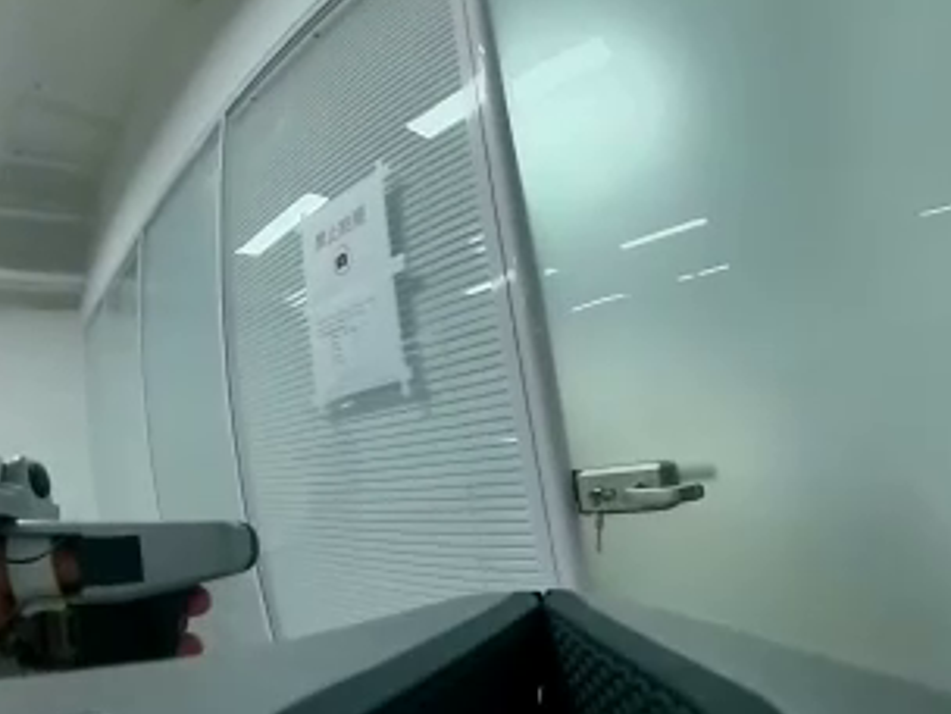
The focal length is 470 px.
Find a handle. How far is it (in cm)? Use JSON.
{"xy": [642, 493], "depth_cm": 68.3}
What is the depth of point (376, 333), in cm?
94.0
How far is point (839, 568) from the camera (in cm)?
56.0
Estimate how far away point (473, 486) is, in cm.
82.1
